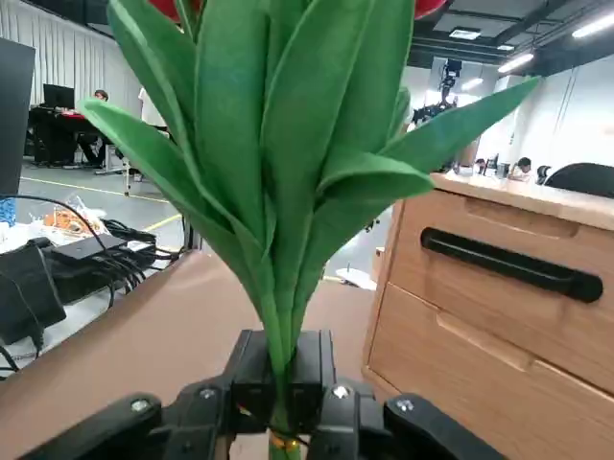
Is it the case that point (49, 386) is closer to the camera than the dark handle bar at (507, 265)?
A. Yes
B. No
B.
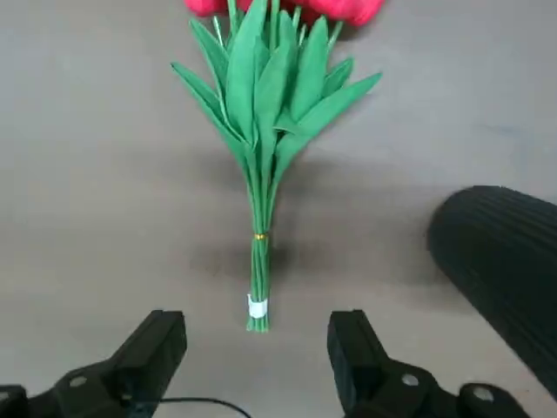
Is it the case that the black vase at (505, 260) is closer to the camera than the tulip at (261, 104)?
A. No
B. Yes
B.
